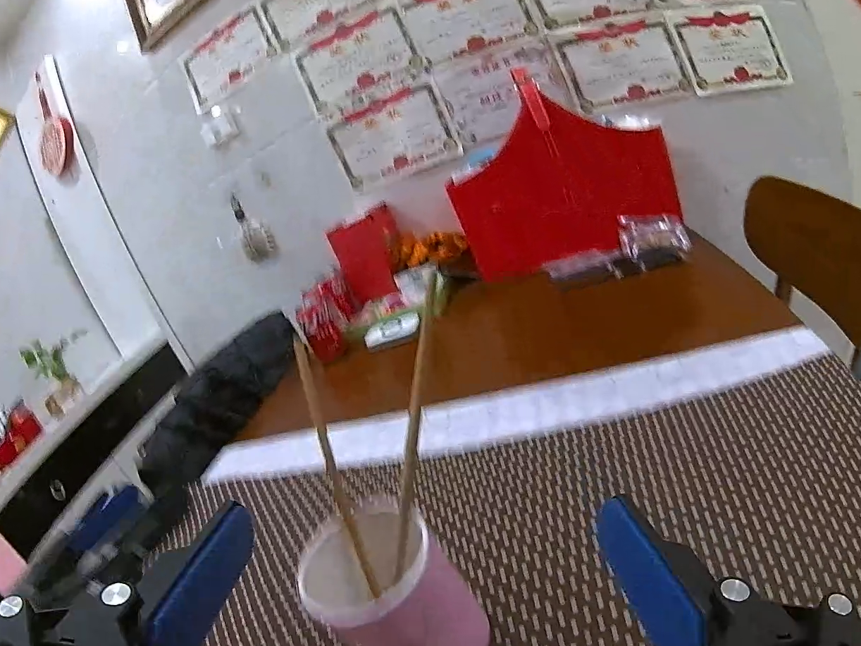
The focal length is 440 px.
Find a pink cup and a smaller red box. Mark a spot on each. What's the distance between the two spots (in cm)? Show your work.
Pink cup: at (425, 632), depth ≈ 20.1 cm
Smaller red box: at (363, 244), depth ≈ 86.0 cm
Gap across the image ≈ 42.9 cm
Depth gap = 86.0 − 20.1 = 65.9 cm
Total distance = √(gap across the image² + depth gap²) = √(42.9² + 65.9²) = 78.6 cm
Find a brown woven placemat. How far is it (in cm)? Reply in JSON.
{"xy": [785, 477], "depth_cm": 23.0}
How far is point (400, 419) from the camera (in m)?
0.51
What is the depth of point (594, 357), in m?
0.47
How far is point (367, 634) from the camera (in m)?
0.19
